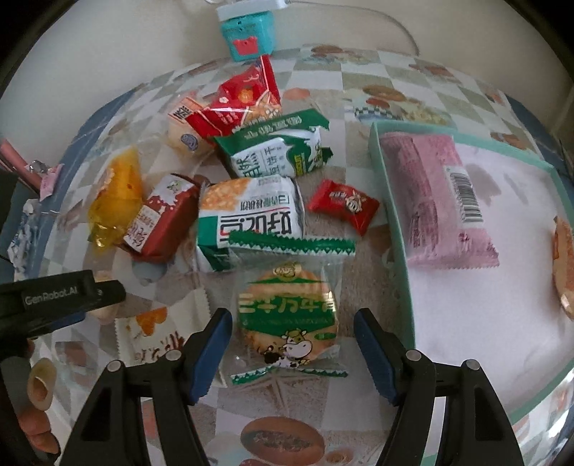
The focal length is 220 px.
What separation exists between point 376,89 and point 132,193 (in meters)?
0.280

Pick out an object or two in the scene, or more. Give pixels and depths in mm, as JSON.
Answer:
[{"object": "pink wrapped snack", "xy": [430, 193], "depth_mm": 102}, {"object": "green round biscuit pack", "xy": [287, 314], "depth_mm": 104}]

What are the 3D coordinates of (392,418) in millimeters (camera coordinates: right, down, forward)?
(63, 103, 97)

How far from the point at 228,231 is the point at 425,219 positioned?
4.32 inches

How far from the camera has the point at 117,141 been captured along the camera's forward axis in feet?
0.777

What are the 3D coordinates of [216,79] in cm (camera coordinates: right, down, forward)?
(-11.6, -26.9, 25.0)

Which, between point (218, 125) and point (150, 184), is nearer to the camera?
point (218, 125)

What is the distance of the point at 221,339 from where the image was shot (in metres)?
0.095

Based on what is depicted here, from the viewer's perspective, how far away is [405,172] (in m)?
0.118

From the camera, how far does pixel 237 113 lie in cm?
11.7

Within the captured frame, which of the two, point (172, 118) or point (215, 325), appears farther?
point (172, 118)

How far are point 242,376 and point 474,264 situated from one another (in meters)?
0.151

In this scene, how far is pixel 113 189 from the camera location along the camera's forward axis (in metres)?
0.126

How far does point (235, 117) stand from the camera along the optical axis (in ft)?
0.388

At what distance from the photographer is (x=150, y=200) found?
142mm

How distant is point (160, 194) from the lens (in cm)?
14.1

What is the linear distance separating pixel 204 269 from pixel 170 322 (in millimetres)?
40

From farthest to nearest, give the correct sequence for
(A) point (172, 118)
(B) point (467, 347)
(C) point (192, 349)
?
(A) point (172, 118) → (B) point (467, 347) → (C) point (192, 349)
